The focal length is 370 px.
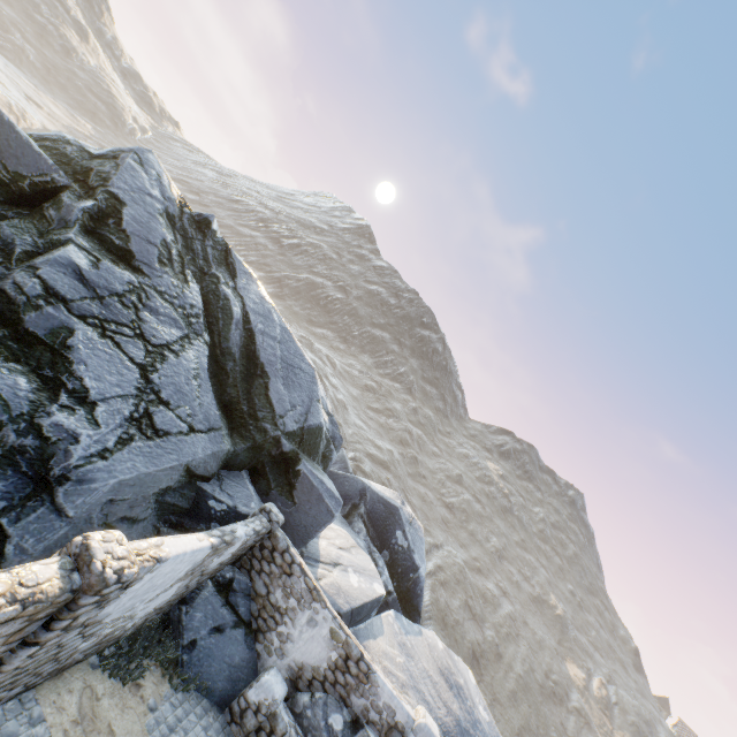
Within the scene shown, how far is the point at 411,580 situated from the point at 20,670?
1617cm

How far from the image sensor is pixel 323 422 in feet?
48.9

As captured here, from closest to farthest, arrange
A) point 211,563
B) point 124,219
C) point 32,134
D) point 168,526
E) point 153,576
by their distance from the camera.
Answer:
1. point 153,576
2. point 211,563
3. point 168,526
4. point 124,219
5. point 32,134

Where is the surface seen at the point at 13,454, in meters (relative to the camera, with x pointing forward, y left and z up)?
(6.86, 6.61, -1.60)

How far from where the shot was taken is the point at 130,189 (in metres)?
11.4

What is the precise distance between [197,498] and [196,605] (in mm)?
2690

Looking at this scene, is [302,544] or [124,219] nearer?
[124,219]

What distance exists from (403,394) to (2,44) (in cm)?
9976

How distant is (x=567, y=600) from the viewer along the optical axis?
2603 inches

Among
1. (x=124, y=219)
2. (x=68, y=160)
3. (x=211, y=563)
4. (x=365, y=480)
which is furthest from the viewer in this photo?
(x=365, y=480)

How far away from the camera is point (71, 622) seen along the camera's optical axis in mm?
4410

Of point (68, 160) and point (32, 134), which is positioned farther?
point (32, 134)

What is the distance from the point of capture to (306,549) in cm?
1298

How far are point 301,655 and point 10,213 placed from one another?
14.3 metres

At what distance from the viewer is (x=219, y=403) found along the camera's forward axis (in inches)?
469

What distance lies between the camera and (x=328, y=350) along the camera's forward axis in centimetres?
7075

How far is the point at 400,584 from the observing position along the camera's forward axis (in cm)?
1772

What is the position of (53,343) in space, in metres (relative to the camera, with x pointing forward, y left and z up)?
(7.82, 6.69, 0.53)

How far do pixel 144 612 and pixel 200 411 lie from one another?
453 cm

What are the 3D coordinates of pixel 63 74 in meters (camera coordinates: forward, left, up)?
(79.25, 65.51, 63.28)

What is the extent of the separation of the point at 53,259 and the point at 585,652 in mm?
75480

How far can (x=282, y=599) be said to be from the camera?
9680mm

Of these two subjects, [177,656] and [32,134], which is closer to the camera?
[177,656]
